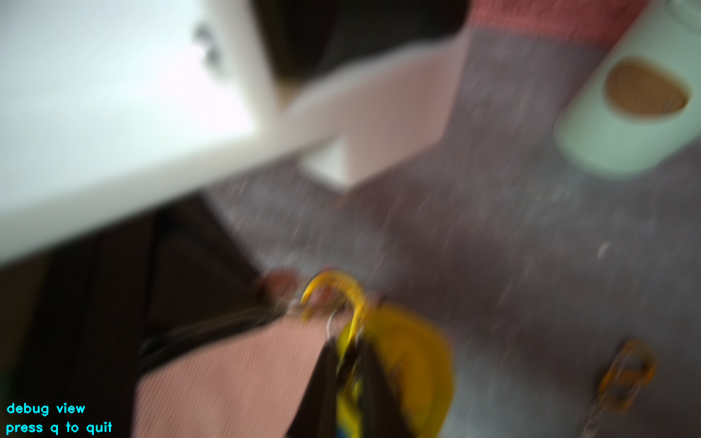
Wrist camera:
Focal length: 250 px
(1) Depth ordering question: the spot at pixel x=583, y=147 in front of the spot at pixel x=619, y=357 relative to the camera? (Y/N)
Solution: N
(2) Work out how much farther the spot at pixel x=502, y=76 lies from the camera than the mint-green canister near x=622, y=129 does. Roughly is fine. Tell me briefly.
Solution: Close to 11 centimetres.
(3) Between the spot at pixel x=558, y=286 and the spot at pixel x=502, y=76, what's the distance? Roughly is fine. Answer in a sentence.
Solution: It's about 27 centimetres.
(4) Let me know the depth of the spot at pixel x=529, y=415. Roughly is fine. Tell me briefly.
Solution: 21 centimetres, roughly.
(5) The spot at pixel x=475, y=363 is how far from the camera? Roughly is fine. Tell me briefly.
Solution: Roughly 23 centimetres.
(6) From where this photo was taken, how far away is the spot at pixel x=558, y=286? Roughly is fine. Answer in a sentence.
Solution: I'd estimate 24 centimetres.
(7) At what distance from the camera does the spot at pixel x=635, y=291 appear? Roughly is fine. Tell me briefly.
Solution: 23 centimetres.
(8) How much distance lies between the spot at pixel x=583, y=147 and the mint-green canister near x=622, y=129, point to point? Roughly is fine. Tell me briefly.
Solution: 4 centimetres or so.
